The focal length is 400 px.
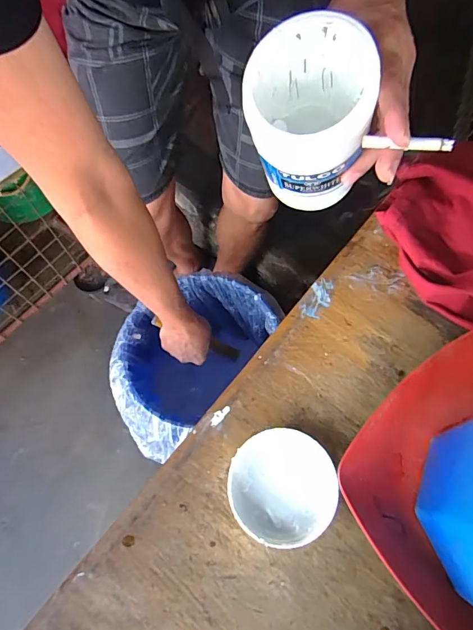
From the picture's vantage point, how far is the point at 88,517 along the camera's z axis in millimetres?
956

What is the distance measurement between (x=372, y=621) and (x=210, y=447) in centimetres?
18.8

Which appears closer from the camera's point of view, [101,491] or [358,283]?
[358,283]

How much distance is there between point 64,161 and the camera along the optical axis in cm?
32.6

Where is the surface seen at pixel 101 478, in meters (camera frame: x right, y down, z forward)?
(-0.334, 0.407, 0.989)

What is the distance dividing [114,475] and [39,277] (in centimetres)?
52.9

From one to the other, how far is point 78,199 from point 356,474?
345 millimetres

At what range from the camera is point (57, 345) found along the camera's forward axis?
114.3 cm

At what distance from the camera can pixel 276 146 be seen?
0.961 feet

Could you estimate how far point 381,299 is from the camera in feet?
1.384

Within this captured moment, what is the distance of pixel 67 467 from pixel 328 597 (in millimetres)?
863

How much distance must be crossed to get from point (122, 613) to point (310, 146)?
15.43 inches

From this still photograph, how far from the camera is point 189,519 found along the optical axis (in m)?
0.346

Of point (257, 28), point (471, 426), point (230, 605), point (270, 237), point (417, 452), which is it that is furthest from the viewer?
point (270, 237)

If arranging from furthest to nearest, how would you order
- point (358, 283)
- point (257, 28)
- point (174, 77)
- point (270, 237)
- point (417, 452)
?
1. point (270, 237)
2. point (174, 77)
3. point (257, 28)
4. point (358, 283)
5. point (417, 452)

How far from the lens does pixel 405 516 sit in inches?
13.43

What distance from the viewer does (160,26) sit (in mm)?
498

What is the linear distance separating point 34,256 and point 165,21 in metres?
0.635

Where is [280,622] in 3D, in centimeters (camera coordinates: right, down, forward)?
(3.5, 24.7, 31.9)

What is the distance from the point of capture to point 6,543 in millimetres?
954

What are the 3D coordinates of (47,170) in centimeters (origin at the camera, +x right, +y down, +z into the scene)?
(-15.7, -12.0, 33.2)

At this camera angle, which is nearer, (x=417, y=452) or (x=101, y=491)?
(x=417, y=452)

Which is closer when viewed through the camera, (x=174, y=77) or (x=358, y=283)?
(x=358, y=283)
